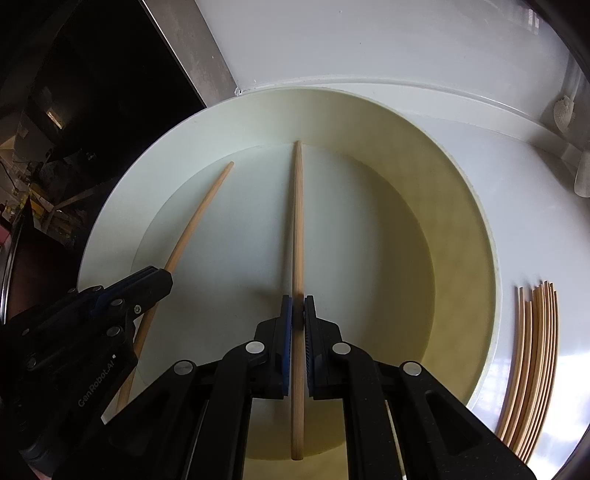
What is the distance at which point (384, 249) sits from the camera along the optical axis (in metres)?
0.14

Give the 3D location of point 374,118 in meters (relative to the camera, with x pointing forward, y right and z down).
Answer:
(0.125, 0.052, -0.088)

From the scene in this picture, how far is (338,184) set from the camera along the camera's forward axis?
0.17 meters

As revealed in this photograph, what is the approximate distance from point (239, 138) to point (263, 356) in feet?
0.62

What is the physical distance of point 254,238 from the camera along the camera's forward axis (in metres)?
0.16

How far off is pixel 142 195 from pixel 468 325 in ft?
0.88

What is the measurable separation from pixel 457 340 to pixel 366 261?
0.07 metres

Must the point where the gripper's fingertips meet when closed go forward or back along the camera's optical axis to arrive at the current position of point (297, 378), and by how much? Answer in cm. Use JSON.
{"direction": "back", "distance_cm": 2.0}

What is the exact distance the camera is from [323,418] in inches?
4.13

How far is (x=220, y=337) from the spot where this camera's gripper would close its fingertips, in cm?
5.8

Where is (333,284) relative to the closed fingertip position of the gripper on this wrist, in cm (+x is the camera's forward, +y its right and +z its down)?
(0.9, 2.2, -1.6)

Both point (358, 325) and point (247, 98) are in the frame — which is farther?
point (247, 98)

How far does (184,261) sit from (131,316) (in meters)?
0.07

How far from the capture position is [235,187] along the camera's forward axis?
186mm

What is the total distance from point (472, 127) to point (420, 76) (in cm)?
9.5

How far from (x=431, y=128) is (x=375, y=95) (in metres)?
0.08

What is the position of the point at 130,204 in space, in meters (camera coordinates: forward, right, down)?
(0.173, -0.160, -0.045)

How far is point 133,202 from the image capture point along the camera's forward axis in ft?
0.57

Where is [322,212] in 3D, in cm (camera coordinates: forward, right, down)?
(15.8, 1.9, -2.7)

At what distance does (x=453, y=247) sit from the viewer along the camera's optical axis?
0.337 ft

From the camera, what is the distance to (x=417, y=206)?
135mm

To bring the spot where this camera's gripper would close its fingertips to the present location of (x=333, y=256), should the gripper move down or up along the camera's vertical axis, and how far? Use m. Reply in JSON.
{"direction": "up", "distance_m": 0.032}

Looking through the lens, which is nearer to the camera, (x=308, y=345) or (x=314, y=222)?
(x=308, y=345)

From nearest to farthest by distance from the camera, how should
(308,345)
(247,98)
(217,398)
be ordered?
(217,398) < (308,345) < (247,98)

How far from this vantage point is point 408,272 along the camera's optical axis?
0.13m

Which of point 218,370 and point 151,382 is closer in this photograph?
point 218,370

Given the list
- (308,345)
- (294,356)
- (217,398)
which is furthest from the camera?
(294,356)
